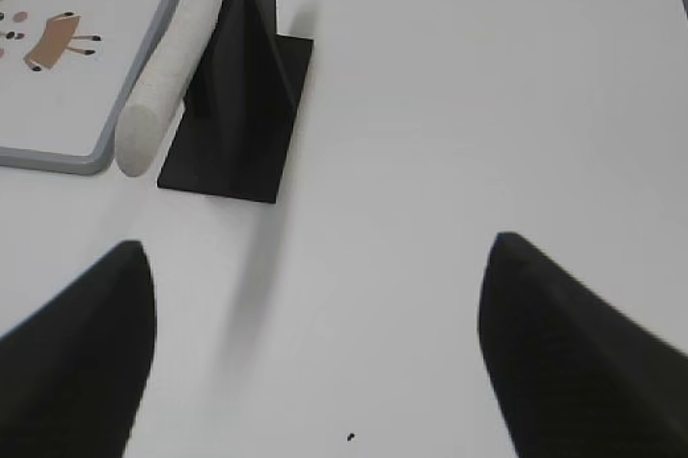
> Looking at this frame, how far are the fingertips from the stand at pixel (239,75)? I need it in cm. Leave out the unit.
28.5
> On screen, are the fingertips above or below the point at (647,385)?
above
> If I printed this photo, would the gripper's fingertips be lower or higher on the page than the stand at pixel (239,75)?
lower
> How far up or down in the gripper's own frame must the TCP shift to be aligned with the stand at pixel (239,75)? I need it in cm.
down 4.5
